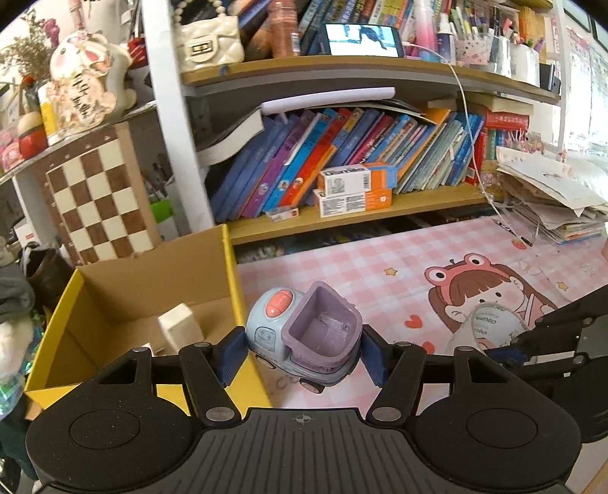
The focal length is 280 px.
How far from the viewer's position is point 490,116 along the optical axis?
1.765ft

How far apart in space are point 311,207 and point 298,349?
1.539 ft

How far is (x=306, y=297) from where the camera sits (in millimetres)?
125

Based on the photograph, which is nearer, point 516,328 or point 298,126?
point 516,328

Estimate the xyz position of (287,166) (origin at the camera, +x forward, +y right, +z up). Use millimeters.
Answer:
(511, -32, 181)

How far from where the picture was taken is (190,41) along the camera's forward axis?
298mm

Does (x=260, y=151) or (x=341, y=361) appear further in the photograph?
(x=260, y=151)

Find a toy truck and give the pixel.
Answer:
(304, 338)

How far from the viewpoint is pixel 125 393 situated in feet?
0.20

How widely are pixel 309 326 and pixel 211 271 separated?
29.1 centimetres

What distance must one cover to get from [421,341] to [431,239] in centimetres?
25.1

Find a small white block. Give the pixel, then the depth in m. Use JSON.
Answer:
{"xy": [178, 330], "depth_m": 0.312}

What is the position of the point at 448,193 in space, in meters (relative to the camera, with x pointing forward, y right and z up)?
(0.582, 0.334, 0.159)

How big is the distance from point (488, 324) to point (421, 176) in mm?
436

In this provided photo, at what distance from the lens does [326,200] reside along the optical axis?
1.647 feet

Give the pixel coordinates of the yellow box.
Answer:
[227, 288]

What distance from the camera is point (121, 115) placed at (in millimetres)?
351

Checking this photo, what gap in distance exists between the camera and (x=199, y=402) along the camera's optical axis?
6.3 cm

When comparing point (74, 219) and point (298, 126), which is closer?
point (74, 219)

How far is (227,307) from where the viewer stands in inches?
15.77
